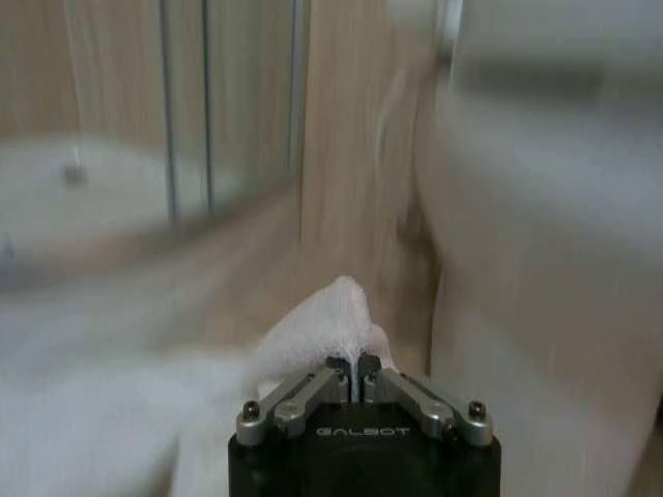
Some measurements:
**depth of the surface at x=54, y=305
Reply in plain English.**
It's about 468 millimetres away.

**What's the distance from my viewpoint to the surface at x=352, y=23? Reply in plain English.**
809 millimetres from the camera.

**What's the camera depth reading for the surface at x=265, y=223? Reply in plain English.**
The depth is 848 millimetres.

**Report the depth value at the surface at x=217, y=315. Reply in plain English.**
692 millimetres from the camera.

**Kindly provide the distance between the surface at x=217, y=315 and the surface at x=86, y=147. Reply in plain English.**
Estimated: 778 millimetres.

